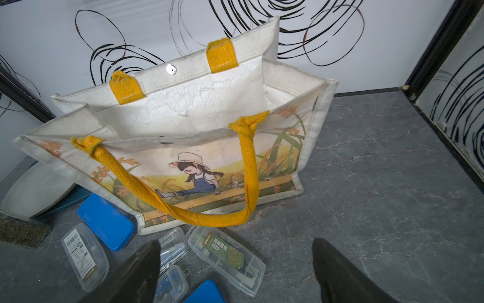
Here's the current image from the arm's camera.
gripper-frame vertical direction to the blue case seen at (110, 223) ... down
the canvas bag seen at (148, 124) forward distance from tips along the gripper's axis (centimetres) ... 18.9
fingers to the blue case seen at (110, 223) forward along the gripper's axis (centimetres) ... 17.3
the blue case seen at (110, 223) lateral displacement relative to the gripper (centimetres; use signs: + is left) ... +25.1
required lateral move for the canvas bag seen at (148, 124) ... left
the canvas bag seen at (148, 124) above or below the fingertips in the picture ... above
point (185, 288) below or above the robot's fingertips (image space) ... below
